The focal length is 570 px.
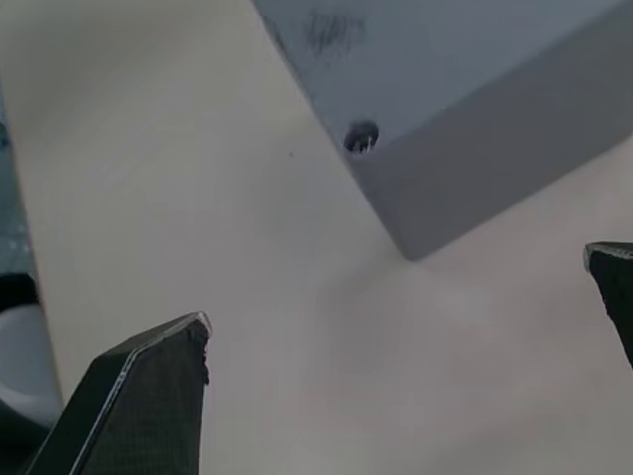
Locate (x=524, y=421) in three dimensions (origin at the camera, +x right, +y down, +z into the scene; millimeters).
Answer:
(48, 43, 127)

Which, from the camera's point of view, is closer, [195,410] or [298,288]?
[195,410]

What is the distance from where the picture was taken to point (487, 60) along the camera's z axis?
10.7cm

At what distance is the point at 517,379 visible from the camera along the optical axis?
132 millimetres

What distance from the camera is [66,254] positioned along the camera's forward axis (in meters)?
0.20

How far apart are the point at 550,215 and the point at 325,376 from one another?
7.4 cm

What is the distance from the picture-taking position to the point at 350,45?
4.76 inches

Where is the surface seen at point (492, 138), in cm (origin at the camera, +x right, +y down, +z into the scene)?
(3.8, -2.1, 12.1)

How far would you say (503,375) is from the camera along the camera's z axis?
0.13 meters

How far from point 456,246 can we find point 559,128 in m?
0.04

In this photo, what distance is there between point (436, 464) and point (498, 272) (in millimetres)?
52

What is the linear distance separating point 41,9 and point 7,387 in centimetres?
19.6

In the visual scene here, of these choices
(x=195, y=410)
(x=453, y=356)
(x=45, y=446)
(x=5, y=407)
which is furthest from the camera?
(x=5, y=407)

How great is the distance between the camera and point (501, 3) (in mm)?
113

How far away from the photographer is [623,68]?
12.1cm

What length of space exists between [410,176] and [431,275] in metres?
0.04

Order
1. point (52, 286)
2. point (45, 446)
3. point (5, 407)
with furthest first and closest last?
point (5, 407) > point (52, 286) > point (45, 446)

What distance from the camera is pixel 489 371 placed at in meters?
0.14

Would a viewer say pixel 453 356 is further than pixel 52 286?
No

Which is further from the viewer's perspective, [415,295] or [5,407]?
[5,407]

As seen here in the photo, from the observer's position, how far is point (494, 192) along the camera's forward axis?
14.1cm

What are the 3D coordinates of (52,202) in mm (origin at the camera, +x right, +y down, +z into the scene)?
(-94, -12, 209)

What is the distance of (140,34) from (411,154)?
167 millimetres
